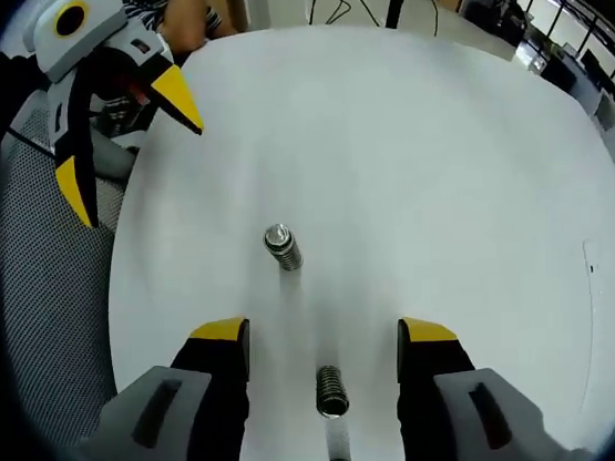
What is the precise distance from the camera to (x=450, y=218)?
17.2cm

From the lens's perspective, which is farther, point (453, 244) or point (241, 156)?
point (241, 156)

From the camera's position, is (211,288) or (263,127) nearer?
(211,288)

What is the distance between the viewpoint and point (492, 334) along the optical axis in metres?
0.134

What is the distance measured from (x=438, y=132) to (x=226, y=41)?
380mm

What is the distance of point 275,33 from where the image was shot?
11.56 inches

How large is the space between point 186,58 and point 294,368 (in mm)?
483

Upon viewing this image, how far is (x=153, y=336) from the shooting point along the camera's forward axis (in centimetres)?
14.9

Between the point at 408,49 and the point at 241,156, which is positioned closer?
the point at 241,156

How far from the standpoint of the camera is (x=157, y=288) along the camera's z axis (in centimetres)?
16.3

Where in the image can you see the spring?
(282, 248)

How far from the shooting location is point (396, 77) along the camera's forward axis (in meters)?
0.238

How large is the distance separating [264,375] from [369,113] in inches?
9.90

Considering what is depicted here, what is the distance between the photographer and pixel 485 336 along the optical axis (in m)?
0.135

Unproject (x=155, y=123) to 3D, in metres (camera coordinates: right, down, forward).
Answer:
(-0.197, -0.135, 0.233)

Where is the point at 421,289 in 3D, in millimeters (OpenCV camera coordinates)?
(83, 44, 154)

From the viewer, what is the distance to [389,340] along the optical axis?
0.143m

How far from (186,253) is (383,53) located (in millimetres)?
360
